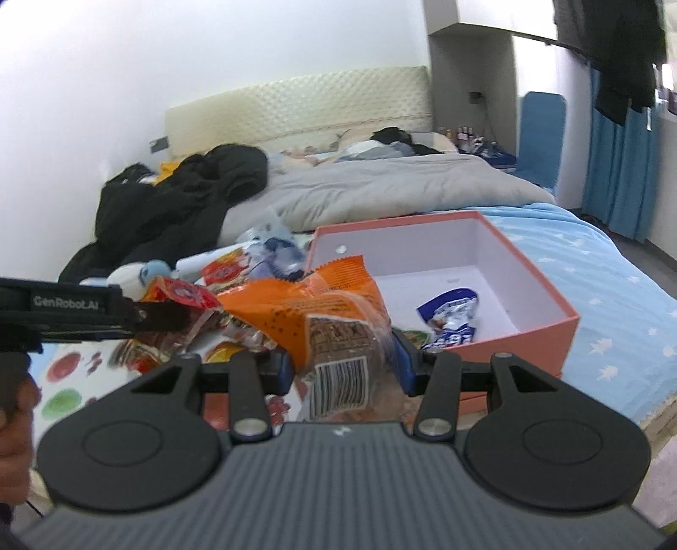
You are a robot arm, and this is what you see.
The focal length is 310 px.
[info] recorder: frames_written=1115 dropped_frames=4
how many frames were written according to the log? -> 1115 frames
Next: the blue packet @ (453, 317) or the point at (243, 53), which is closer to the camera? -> The blue packet @ (453, 317).
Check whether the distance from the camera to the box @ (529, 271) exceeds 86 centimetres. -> No.
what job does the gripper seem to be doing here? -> putting snack packets into a box
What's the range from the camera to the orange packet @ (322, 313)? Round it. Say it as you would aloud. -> Twelve centimetres.
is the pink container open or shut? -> it's open at the top.
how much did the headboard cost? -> can't tell from a photo
